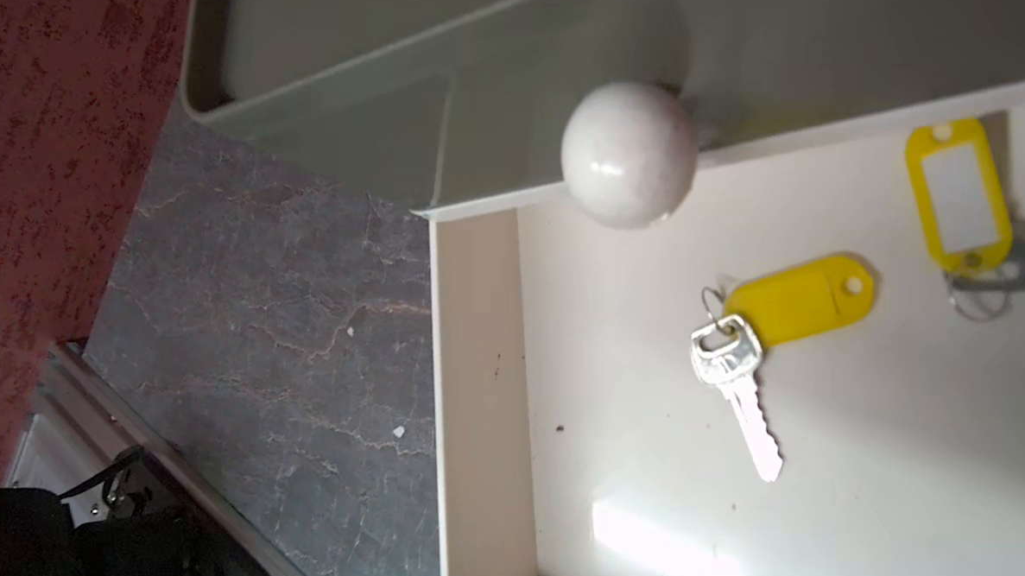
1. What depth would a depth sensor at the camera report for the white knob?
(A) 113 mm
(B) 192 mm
(A)
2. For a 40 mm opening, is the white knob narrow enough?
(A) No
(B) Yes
(B)
